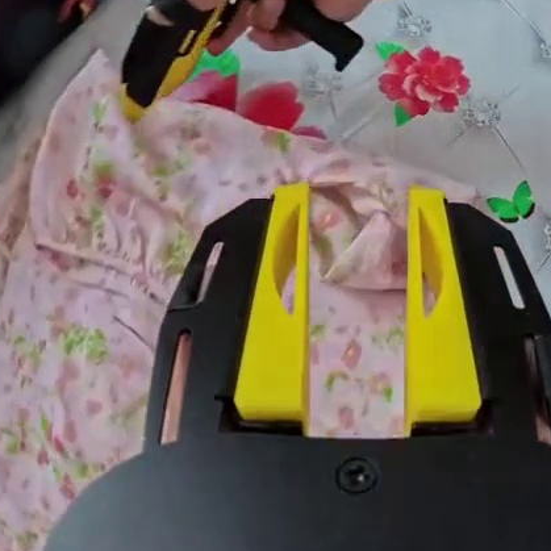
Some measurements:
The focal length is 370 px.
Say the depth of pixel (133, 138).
Roughly 35.3 cm
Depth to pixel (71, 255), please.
Roughly 35.8 cm
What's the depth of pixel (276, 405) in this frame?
Roughly 7.0 cm
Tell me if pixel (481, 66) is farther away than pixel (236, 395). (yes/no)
Yes
